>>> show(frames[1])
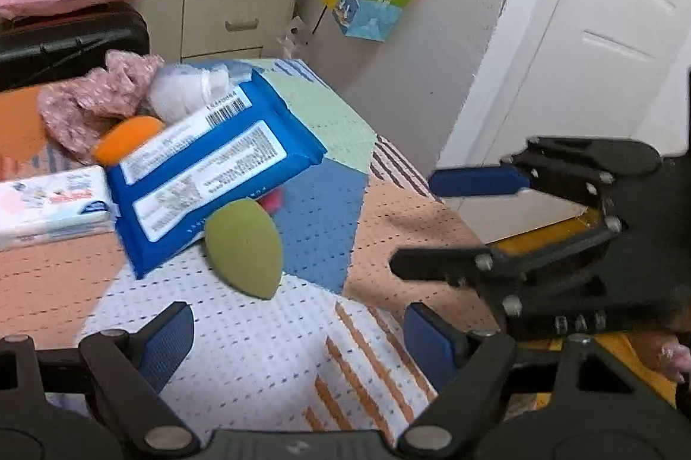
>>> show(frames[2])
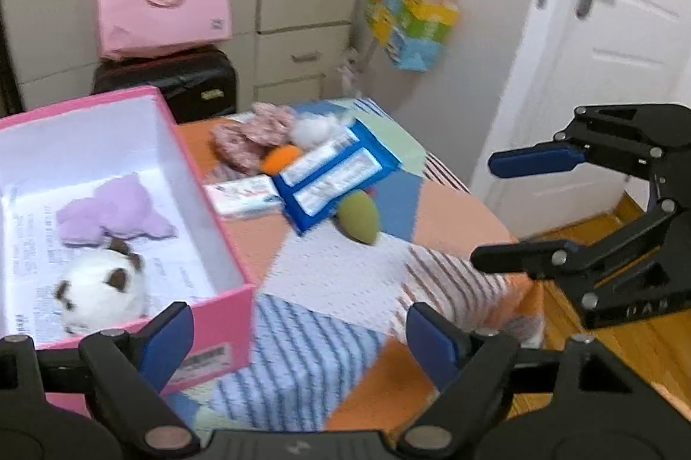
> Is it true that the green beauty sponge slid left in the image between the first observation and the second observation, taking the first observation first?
no
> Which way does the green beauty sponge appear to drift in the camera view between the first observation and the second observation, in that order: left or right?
right
